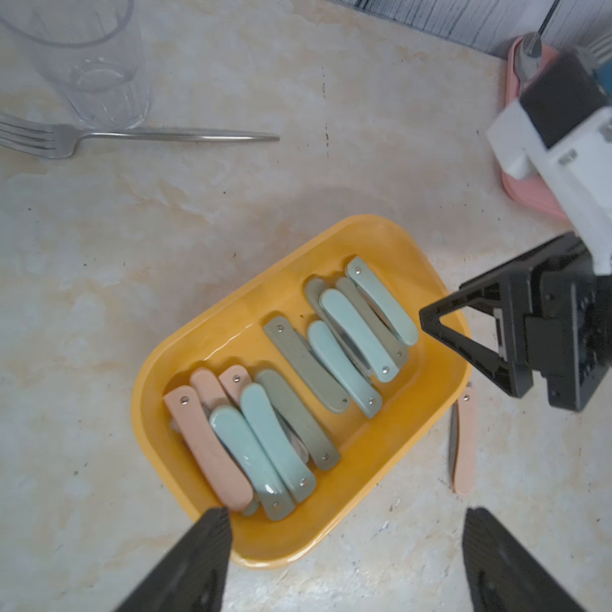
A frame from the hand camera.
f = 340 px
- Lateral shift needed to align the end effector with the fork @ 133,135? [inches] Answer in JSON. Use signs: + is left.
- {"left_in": 6.7}
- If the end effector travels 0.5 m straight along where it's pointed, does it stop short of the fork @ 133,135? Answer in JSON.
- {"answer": false}
